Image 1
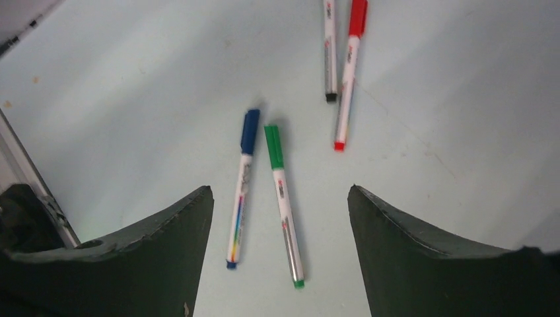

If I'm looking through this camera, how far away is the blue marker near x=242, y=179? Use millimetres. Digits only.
246
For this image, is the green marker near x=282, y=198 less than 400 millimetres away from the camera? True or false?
True
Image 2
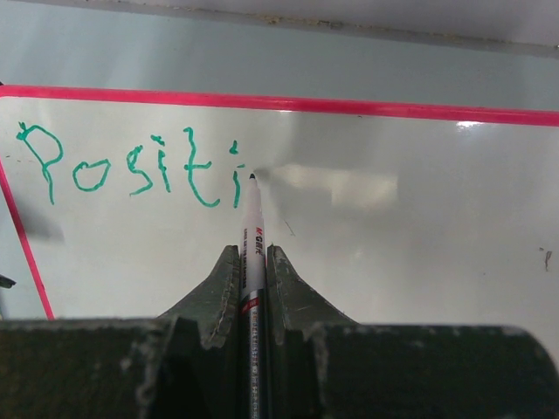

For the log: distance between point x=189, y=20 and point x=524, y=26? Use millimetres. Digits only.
421
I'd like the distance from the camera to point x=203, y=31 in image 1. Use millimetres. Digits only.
277
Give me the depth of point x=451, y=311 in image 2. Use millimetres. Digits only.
217
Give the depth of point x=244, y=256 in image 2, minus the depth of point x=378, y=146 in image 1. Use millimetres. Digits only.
-115
